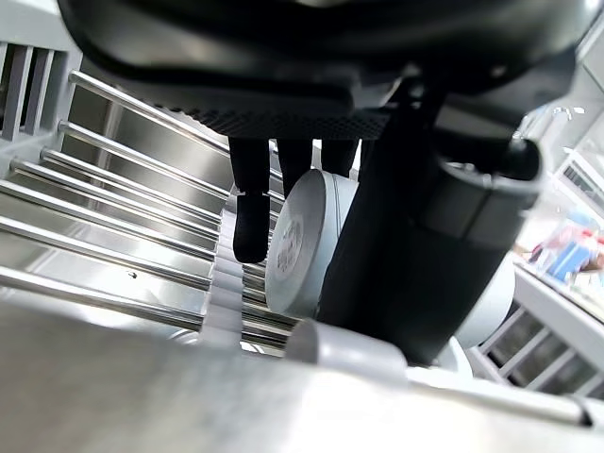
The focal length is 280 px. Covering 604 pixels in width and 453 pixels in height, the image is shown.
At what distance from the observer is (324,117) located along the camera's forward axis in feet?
0.216

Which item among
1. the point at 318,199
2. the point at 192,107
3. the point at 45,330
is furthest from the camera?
the point at 318,199

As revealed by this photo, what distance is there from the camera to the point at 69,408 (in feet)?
0.106

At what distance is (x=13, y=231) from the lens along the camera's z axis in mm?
100

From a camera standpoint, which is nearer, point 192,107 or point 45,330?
point 45,330

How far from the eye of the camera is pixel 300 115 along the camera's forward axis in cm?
6.4

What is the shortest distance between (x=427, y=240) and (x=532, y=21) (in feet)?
0.114

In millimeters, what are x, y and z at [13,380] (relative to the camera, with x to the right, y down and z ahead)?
(-38, 18, 34)

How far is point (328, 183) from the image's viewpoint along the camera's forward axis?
0.105 metres

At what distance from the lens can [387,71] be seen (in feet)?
0.163

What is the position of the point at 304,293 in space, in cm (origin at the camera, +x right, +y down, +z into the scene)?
(-0.3, 1.8, 9.4)

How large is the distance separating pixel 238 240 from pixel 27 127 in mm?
126

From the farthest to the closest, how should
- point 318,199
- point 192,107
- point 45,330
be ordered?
point 318,199 → point 192,107 → point 45,330

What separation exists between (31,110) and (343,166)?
0.163 meters

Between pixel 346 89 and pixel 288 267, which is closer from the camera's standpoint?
pixel 346 89

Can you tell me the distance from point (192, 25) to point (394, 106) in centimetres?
3.8

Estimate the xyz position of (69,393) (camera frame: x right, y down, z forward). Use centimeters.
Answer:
(-2.9, 1.8, 3.3)

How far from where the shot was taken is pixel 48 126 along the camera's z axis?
6.22 inches

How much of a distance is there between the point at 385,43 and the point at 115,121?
1.023ft

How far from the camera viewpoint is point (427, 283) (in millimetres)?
52

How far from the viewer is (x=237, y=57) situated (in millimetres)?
48

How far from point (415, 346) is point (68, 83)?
0.714 feet

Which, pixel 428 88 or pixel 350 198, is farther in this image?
pixel 350 198
